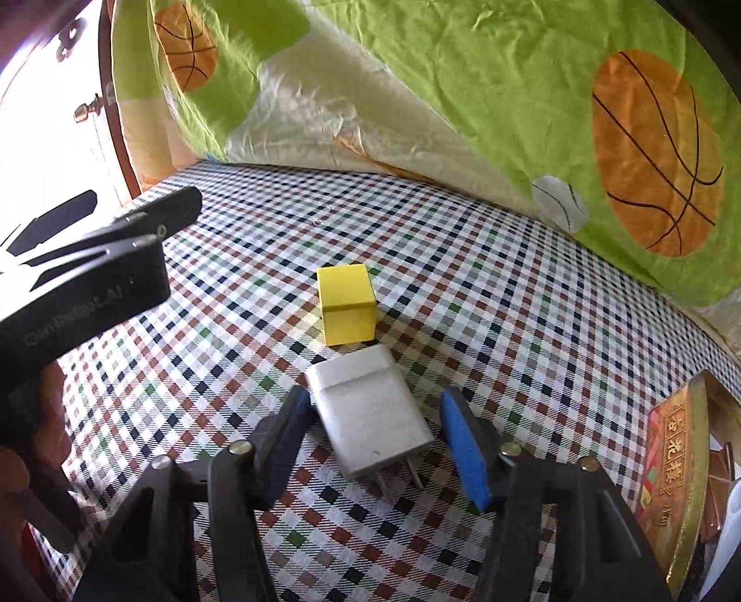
If the photo is revealed on screen with a downward wipe, which of the block at (346, 291) or the white plastic wall charger shows up first?
Answer: the block
Scanning the photo from top to bottom, do you reach the block at (346, 291) after the white plastic wall charger?
Answer: no
